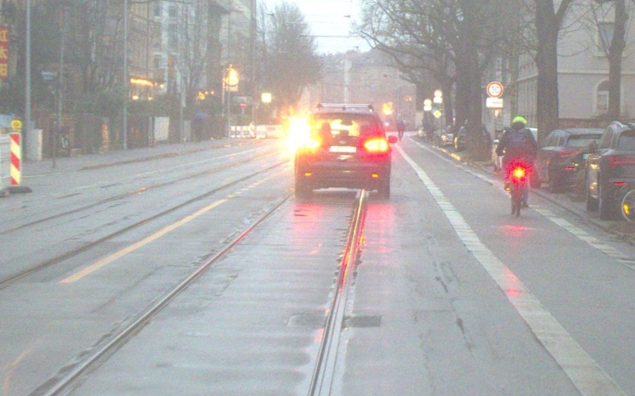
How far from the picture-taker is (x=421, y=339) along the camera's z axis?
14.4 m

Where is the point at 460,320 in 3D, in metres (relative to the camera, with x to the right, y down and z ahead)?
(1.10, 0.94, 15.63)

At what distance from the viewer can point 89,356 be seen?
515 inches

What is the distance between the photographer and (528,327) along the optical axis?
51.1 feet

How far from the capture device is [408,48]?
75.1 m

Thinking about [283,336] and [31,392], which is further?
[283,336]

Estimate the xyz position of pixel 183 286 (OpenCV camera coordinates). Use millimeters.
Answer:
(-1188, 782, 18093)

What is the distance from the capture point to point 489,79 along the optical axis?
246ft

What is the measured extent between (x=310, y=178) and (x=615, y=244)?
33.7 ft

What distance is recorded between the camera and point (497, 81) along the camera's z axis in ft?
246

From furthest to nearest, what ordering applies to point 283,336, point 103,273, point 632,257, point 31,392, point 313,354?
point 632,257, point 103,273, point 283,336, point 313,354, point 31,392

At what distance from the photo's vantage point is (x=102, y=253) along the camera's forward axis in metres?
22.2

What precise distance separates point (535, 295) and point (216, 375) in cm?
713

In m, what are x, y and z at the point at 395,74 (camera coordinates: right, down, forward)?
(2.92, -4.58, 75.41)

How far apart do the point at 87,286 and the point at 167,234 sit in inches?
309

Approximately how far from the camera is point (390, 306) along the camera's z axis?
54.7 feet

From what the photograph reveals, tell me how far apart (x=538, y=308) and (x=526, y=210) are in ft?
58.3

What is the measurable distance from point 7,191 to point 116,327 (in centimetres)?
2263

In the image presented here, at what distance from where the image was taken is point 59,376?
466 inches

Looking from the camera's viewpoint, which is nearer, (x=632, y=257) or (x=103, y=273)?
(x=103, y=273)

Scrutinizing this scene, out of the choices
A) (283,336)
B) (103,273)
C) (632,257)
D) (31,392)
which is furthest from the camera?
(632,257)

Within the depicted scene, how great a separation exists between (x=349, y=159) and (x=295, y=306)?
21.6 m
